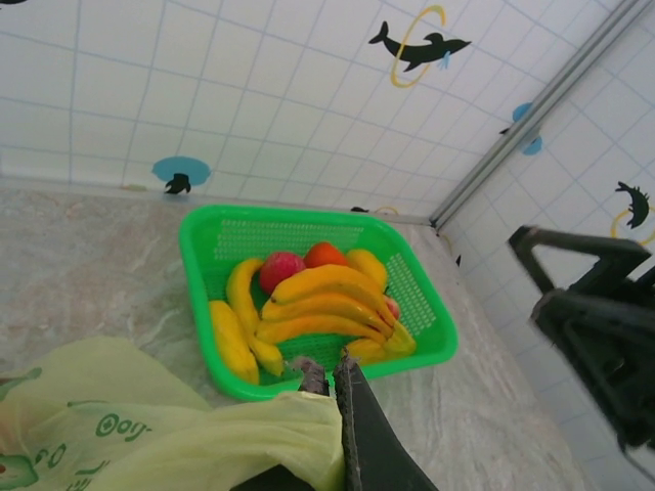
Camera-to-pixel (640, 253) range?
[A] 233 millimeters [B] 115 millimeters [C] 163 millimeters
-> A
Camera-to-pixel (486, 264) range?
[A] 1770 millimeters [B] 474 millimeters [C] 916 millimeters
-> C
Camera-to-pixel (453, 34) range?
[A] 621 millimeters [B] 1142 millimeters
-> A
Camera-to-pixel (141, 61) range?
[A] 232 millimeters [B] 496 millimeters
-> B
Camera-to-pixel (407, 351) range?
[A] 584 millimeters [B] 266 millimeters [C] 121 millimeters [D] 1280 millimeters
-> A
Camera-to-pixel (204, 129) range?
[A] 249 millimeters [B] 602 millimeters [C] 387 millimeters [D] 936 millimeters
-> B
